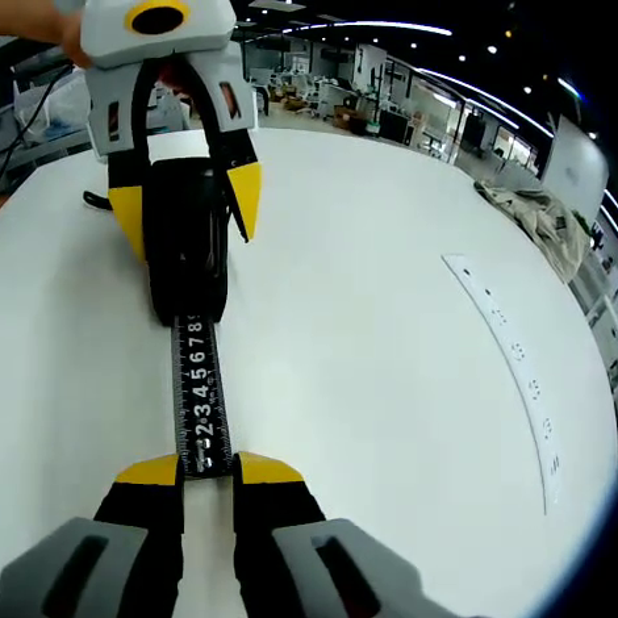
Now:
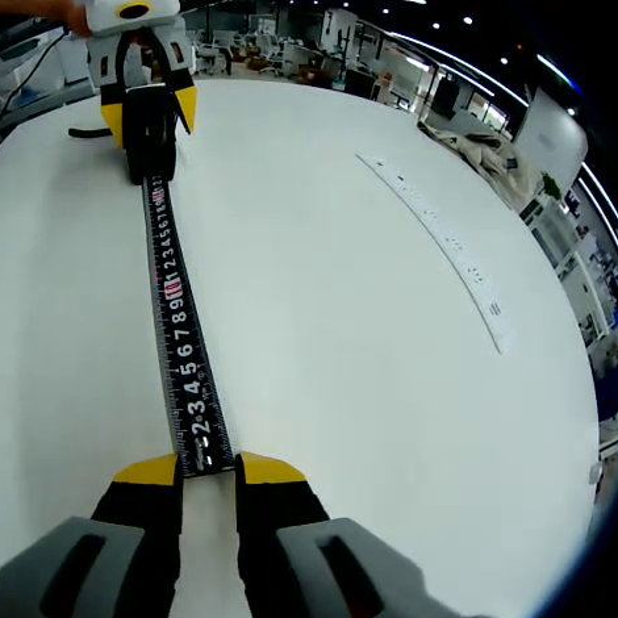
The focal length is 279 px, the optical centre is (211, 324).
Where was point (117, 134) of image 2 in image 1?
[135, 241]
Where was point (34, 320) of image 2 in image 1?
[37, 526]
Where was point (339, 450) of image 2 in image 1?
out of view
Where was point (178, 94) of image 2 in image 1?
[231, 174]
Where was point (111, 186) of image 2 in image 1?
[130, 314]
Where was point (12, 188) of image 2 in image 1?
[9, 276]
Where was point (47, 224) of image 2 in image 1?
[43, 368]
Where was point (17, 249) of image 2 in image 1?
[7, 398]
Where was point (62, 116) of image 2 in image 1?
[85, 164]
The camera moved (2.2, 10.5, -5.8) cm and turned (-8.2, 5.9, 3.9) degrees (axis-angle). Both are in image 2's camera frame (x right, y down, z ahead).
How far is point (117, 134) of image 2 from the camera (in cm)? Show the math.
In image 1: (135, 241)
Lens distortion: too large to triangulate
Estimated depth ≈ 20.3 cm
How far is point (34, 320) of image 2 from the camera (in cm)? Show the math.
In image 1: (37, 526)
Lens distortion: too large to triangulate
Estimated depth ≈ 16.2 cm
